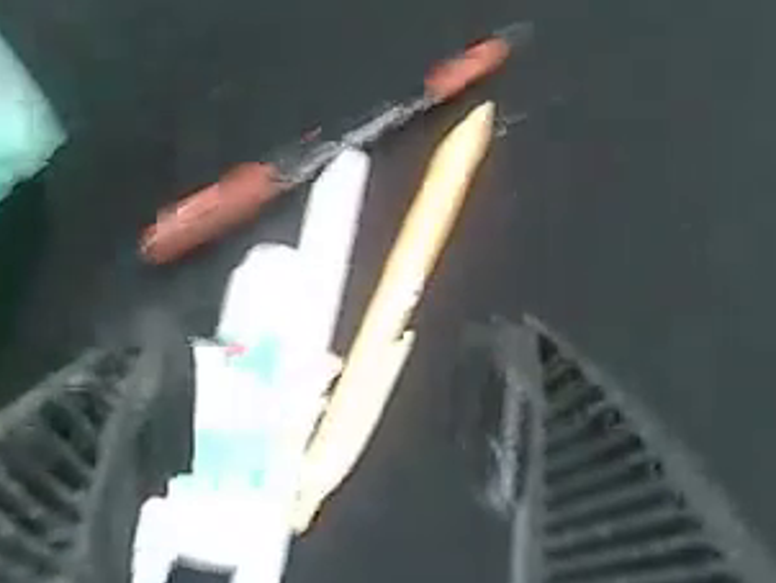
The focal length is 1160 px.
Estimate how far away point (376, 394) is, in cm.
34.2
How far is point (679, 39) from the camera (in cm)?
41.4
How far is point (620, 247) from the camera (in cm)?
38.1
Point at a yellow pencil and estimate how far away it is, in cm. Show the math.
Location: (384, 337)
Opposite edges: (305, 528), (480, 106)
Apparent span = sqrt((480 - 305)^2 + (528 - 106)^2) = 457 px
True span: about 14.6 cm
Distance from the camera = focal length * true span / apparent span = 1160 * 14.6 / 457 = 37.1 cm
